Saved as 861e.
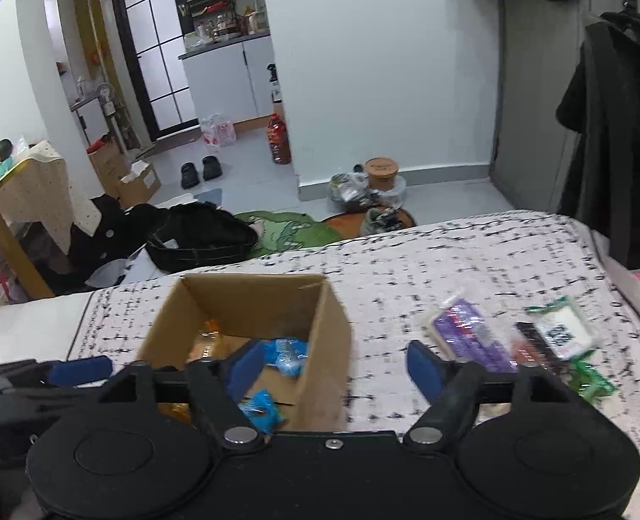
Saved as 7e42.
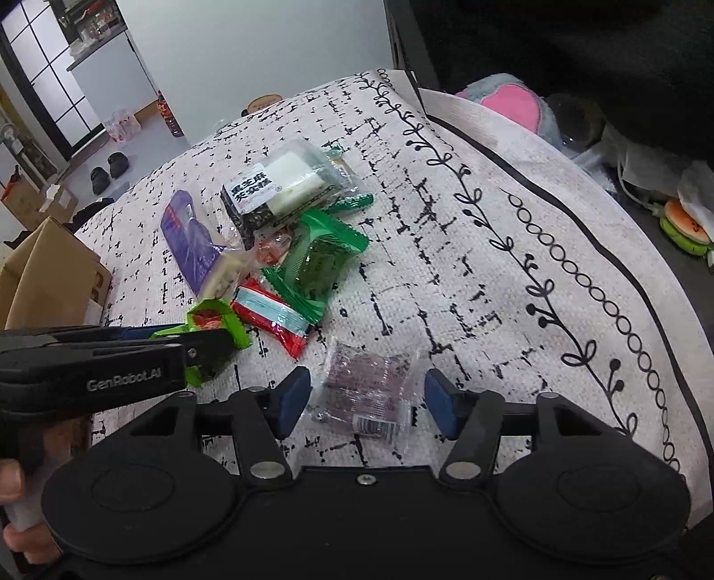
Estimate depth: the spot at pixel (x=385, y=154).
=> 0.25 metres
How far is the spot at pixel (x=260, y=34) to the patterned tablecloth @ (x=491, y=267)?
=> 1.27 metres
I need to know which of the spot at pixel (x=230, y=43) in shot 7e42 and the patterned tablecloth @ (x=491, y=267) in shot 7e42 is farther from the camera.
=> the spot at pixel (x=230, y=43) in shot 7e42
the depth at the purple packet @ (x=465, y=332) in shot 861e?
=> 0.26 metres
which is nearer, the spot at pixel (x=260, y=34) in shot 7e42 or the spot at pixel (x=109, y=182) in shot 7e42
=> the spot at pixel (x=260, y=34) in shot 7e42
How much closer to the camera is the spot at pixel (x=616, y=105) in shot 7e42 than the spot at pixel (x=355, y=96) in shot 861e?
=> 0.96 metres
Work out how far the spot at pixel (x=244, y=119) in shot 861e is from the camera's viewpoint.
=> 2.24 metres
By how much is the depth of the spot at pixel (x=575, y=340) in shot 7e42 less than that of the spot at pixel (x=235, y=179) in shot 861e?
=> 1.53 metres
